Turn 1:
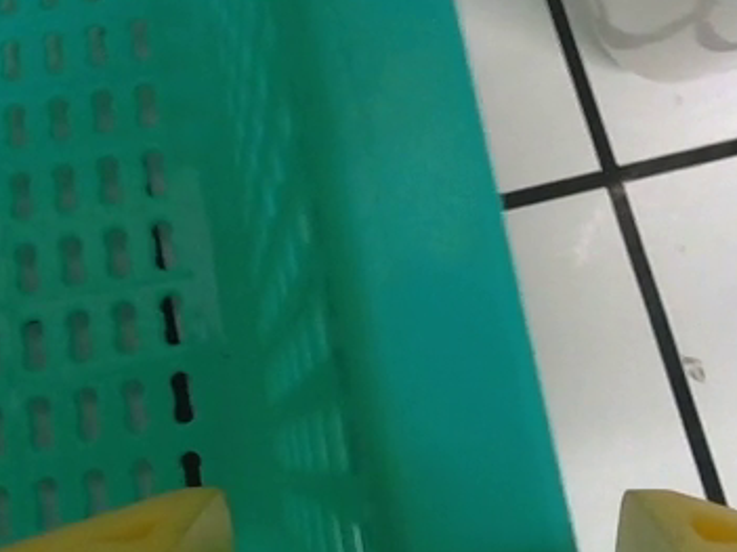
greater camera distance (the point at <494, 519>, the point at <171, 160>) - the point at <171, 160>
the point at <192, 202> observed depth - 16.5 centimetres
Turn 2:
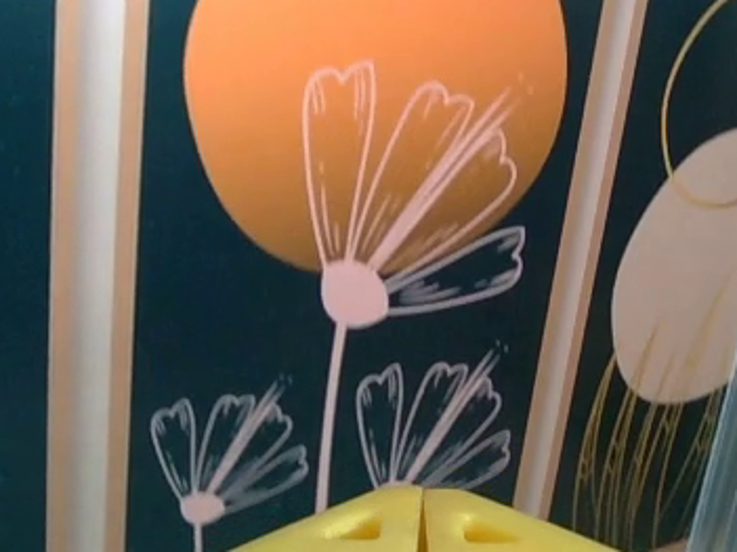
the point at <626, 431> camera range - 72.0 centimetres
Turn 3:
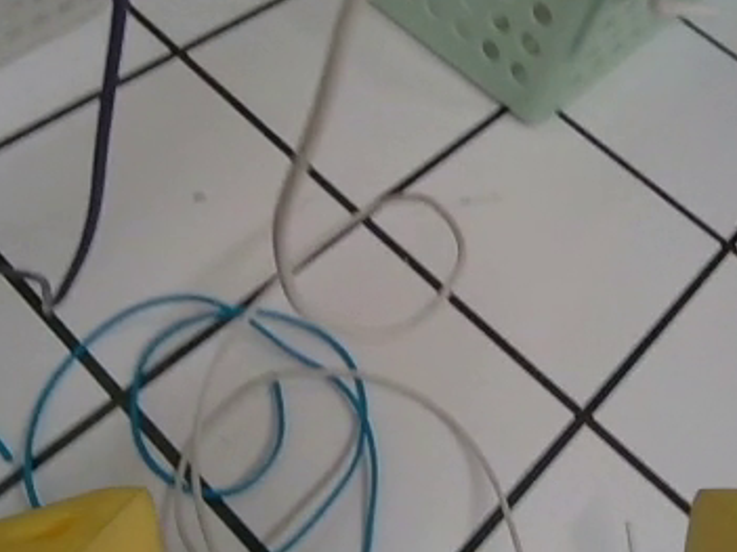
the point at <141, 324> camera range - 25.8 centimetres
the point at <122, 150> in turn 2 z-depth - 42.4 centimetres
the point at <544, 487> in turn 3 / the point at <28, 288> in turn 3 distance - 16.7 centimetres
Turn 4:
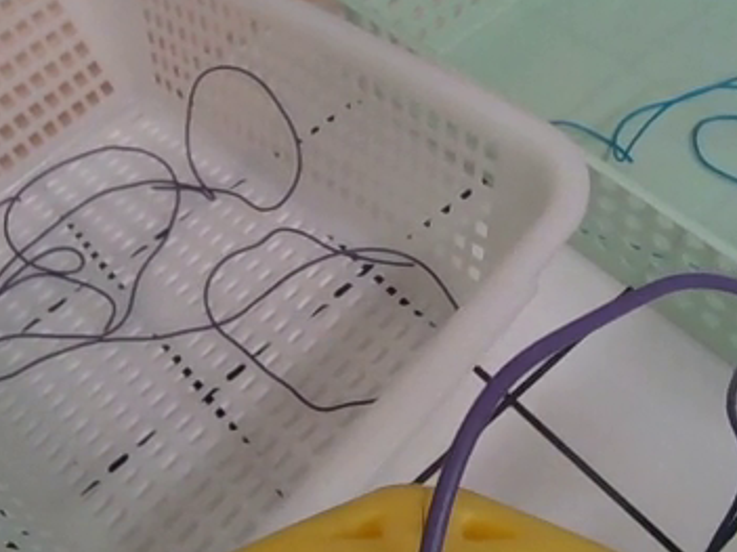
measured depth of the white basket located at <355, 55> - 36.1 centimetres
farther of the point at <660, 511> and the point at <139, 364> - the point at <139, 364>
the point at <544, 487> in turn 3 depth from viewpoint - 25.0 centimetres
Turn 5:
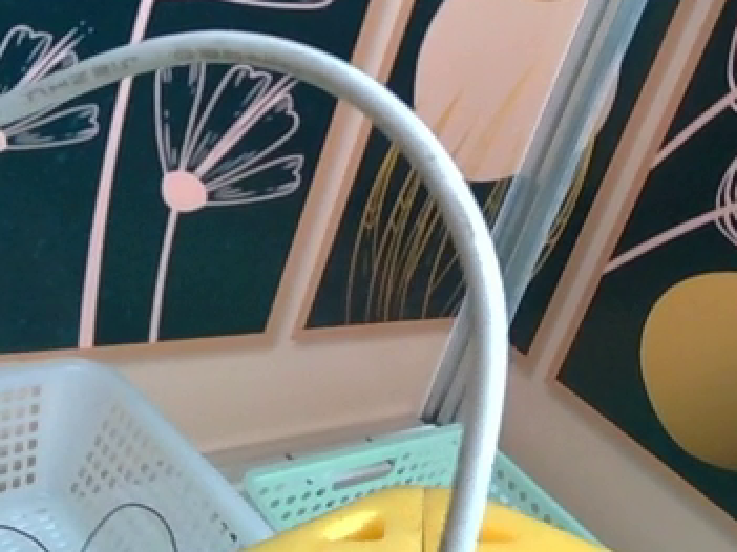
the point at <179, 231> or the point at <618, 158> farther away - the point at <618, 158>
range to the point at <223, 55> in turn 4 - 43.3 centimetres
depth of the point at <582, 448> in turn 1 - 16.8 centimetres
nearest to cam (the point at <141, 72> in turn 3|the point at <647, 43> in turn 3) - the point at <141, 72> in turn 3
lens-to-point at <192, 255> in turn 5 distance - 66.3 centimetres
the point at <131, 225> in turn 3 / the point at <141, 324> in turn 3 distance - 3.6 centimetres
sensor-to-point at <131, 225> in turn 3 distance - 27.5 centimetres
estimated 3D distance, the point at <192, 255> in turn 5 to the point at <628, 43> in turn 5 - 46.3 centimetres
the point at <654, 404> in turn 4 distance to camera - 35.8 centimetres
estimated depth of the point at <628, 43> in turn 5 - 78.8 centimetres
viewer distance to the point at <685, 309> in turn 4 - 36.0 centimetres
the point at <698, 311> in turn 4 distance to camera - 35.3 centimetres
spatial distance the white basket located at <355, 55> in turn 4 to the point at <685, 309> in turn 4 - 18.3 centimetres
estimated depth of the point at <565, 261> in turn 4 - 40.5 centimetres
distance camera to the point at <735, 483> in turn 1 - 16.7 centimetres
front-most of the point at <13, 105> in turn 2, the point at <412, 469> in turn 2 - the point at <13, 105> in turn 2
